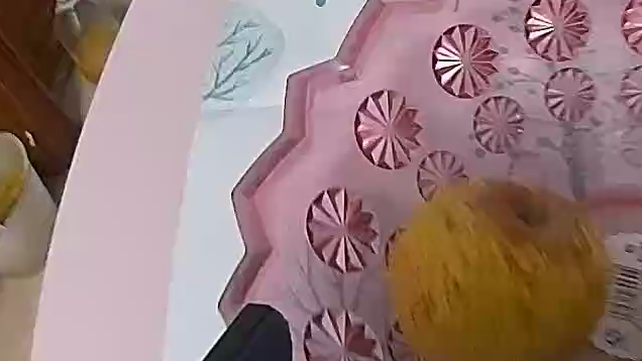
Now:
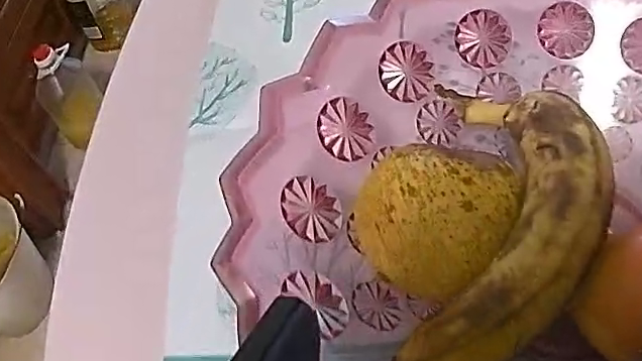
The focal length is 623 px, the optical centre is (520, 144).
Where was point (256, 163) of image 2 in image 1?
[280, 173]
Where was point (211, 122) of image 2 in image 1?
[228, 97]
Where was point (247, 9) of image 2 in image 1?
out of view
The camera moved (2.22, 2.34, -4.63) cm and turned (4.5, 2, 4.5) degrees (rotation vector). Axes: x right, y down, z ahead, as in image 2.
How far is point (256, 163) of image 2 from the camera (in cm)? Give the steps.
Match in image 1: (280, 173)
Lens distortion: too large to triangulate
Depth ≈ 24.0 cm
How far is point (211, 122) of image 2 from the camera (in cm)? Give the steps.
Match in image 1: (228, 97)
Lens distortion: too large to triangulate
Depth ≈ 32.8 cm
